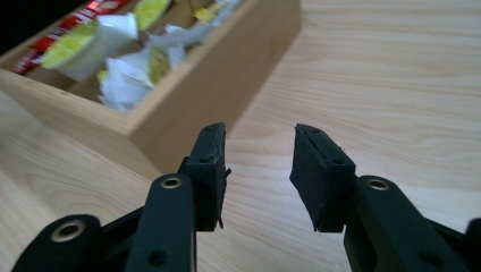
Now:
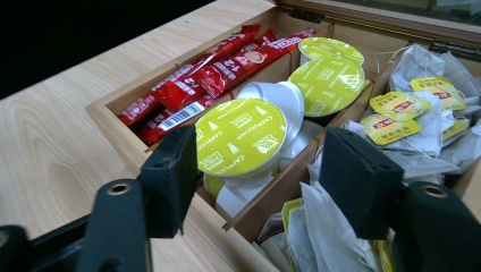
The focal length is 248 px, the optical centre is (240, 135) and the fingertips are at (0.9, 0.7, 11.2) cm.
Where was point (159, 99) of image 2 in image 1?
[36, 48]
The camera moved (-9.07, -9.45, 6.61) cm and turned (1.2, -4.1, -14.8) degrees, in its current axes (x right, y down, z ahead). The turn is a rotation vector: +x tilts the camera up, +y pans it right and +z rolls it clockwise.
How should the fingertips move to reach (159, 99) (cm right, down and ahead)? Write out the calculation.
In image 1: (36, 48)
Lens distortion: small
With the camera's turn undone = (36, 48) rotated by (-1.2, 4.1, 14.8) degrees = (92, 14)
Shift in y = 14 - 99 = -85 px
Pixels from centre = 14 - 135 = -121 px
Depth = (focal length * move down - pixels from centre * move ahead) / shift = (248 * (-9.45) - (-121) * 6.61) / (-85) = (-2343.6 - (-799.81)) / (-85) = -1543.79 / (-85) = 18.2 cm
Right of the camera = (x - centre x) * depth / focal length = (159 - 240) * 18.2 / 248 = -5.9 cm
Down from the camera = (y - centre y) * depth / focal length = (99 - 135) * 18.2 / 248 = -2.6 cm
From the fingertips = (right, down, depth) - fingertips = (-5.9, -2.6, 18.2) - (0.9, 0.7, 11.2) = (-6.8, -3.3, 7.0) cm
Would the fingertips close on that exact spot? no
